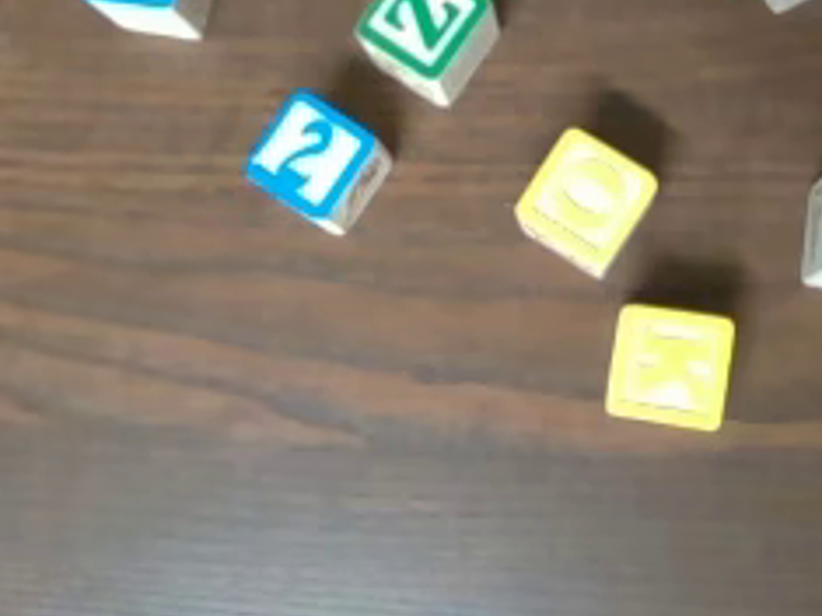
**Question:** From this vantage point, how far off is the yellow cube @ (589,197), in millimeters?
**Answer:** 314

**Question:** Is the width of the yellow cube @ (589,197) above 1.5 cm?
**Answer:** yes

